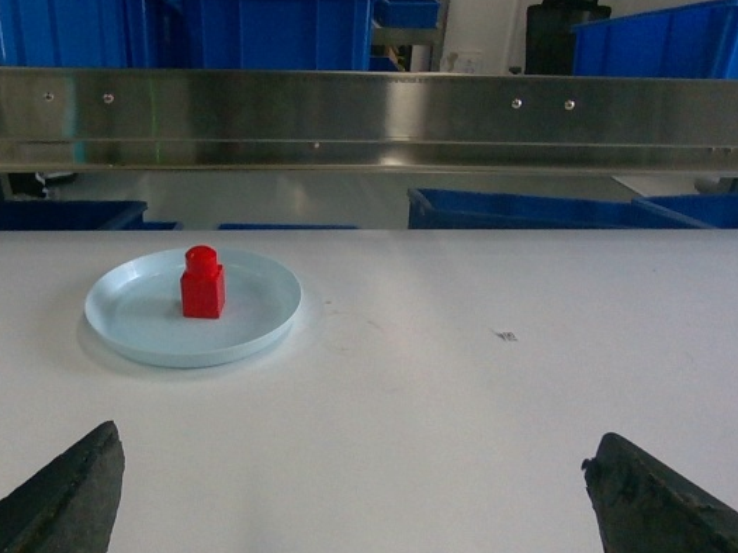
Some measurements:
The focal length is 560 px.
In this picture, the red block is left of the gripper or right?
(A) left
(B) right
A
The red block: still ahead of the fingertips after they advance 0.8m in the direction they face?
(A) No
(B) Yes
A
